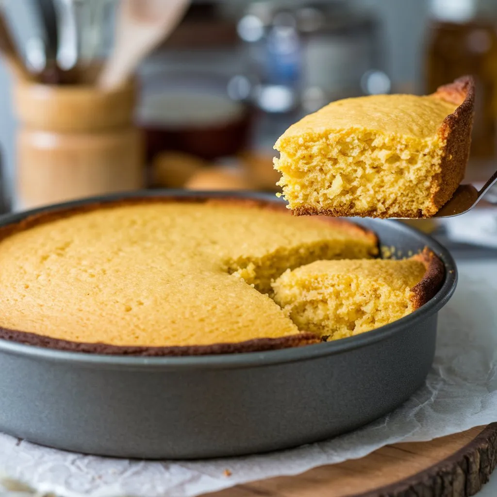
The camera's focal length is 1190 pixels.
Q: What depth does the camera see the wooden utensil crock at? [millimeters]
A: Approximately 1137 mm.
Q: the depth at the spot at [170, 390]? [millimeters]
A: Approximately 662 mm.
Q: Let me know the depth of the spot at [14, 372]. [millimeters]
A: Approximately 679 mm.
Q: Is the spot at [368, 289] less than 400 mm out from the lens?
A: No.
Q: Find the depth of the spot at [390, 242]. [millimeters]
A: Approximately 881 mm.
